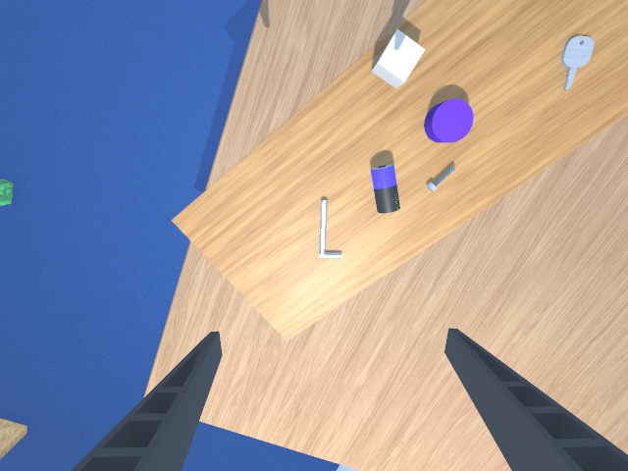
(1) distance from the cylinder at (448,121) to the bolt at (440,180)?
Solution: 6.3 cm
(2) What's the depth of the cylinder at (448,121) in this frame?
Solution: 28.9 cm
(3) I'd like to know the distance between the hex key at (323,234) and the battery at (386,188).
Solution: 9.1 cm
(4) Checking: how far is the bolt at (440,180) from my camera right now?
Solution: 32.1 cm
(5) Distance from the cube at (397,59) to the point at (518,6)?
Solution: 13.8 cm
